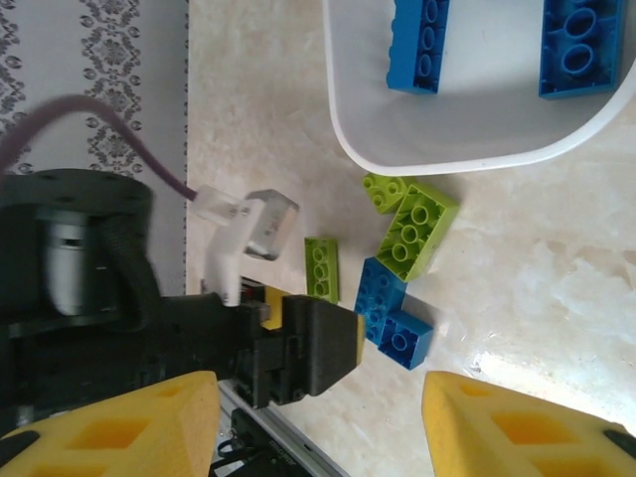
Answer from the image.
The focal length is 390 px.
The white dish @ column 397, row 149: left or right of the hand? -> Right.
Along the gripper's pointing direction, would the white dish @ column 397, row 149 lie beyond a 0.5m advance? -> No.
